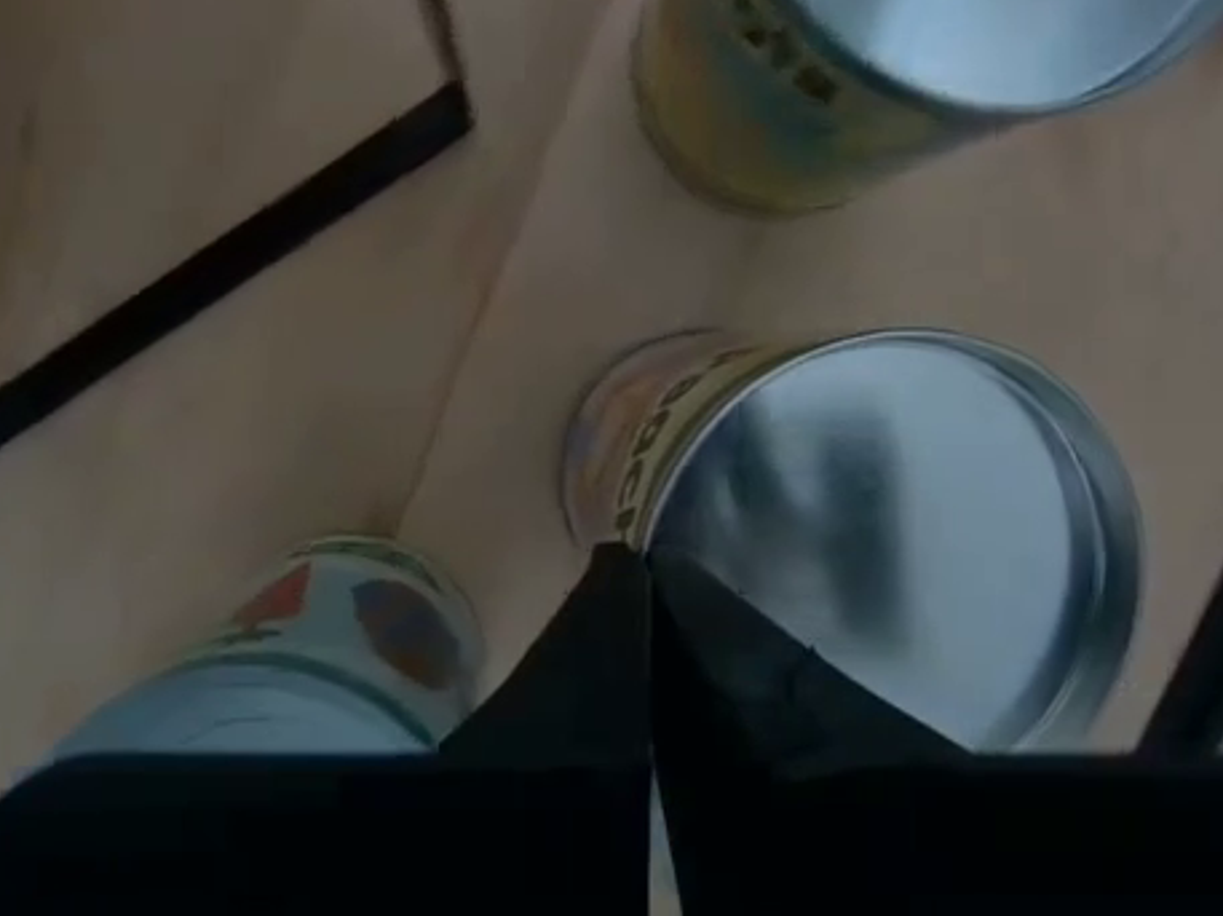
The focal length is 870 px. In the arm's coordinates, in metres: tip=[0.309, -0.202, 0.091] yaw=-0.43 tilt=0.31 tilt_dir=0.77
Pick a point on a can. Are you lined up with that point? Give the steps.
Can: pixel (873, 472)
Spot straight below the gripper: (577, 504)
Gap right in the picture ≈ 0.028 m
Gap up in the picture ≈ 0.015 m
Picture right, in the arm's axes = (cos(yaw), sin(yaw)) = (cos(-0.43), sin(-0.43)) = (0.909, -0.417)
Picture up, in the arm's axes = (-sin(yaw), cos(yaw)) = (0.417, 0.909)
Move = gap right · picture right + gap up · picture up = 0.028 · (0.909, -0.417) + 0.015 · (0.417, 0.909) = (0.032, 0.002) m
Target = tip + move = (0.309, -0.202) + (0.032, 0.002) = (0.341, -0.200) m
Distance to move = √(0.032² + 0.002²) = 0.032 m
Lined up (within 0.02 m)? 0.032 ≥ 0.02, so no
